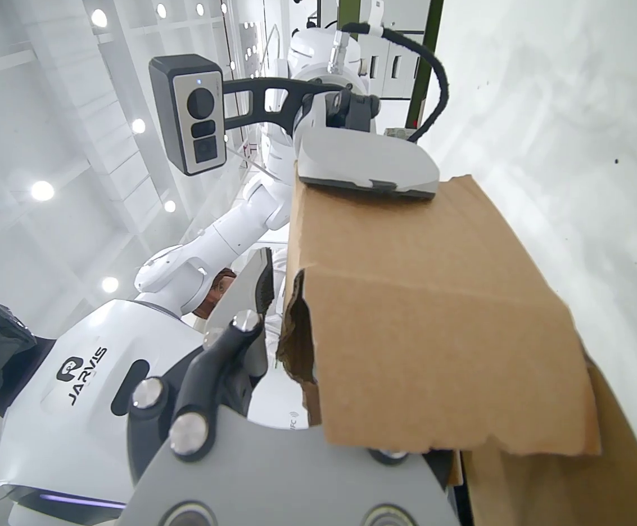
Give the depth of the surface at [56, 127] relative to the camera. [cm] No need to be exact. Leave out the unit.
302
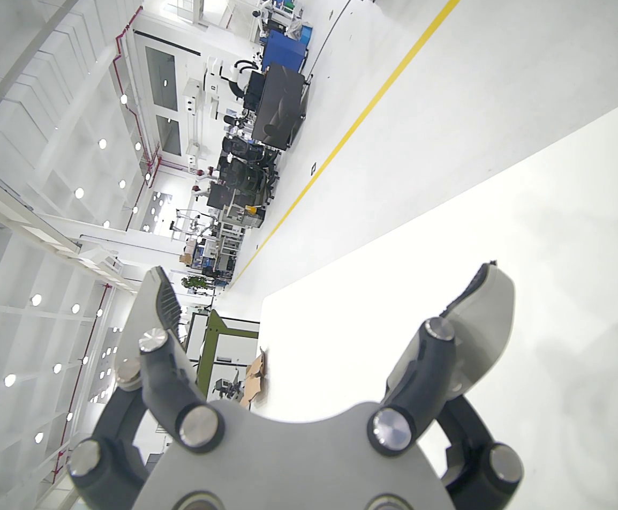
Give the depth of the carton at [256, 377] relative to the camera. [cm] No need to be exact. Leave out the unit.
72
